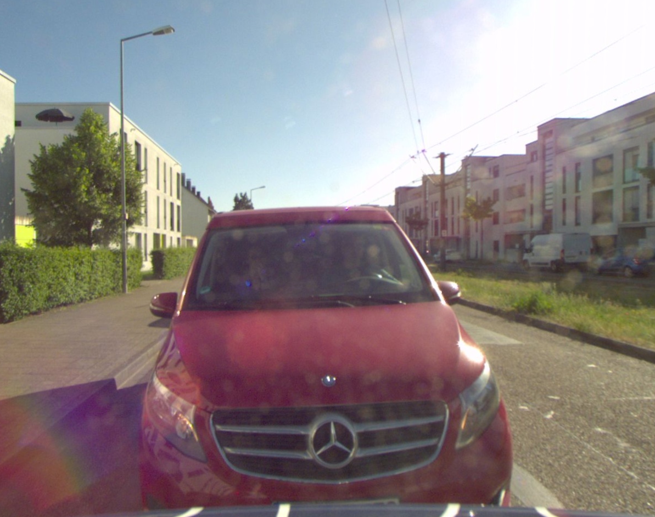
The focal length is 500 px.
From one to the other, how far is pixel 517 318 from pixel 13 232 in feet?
50.2

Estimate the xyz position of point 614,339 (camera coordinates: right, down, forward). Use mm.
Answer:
(4129, 1183, 7706)

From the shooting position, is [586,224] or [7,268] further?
[586,224]

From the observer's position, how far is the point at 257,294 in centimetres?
404

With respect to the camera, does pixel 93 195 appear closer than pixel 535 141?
Yes

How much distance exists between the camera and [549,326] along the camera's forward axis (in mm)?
9335

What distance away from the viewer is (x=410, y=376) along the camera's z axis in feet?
8.11

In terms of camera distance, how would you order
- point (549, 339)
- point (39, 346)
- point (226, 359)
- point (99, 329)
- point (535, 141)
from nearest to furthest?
point (226, 359) < point (39, 346) < point (549, 339) < point (99, 329) < point (535, 141)

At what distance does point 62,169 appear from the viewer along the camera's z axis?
51.1 feet

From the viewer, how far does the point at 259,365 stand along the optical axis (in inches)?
97.3

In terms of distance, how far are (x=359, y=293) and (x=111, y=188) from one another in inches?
597

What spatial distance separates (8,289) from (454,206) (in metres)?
67.4

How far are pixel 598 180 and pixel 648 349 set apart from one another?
39.3 metres

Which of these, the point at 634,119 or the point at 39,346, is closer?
the point at 39,346

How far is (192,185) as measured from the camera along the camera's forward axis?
6969 centimetres

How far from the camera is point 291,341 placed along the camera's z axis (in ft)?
9.16

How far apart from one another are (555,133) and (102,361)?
48.3 metres

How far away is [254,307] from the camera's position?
4.12 metres

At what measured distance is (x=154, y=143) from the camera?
111 ft

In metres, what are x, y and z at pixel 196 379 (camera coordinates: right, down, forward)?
(-0.66, 0.60, 2.42)

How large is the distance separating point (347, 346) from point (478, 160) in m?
66.4

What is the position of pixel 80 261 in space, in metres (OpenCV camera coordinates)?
(-6.47, 0.09, 12.48)

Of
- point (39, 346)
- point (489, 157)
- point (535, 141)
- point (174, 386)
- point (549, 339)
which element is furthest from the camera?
point (489, 157)
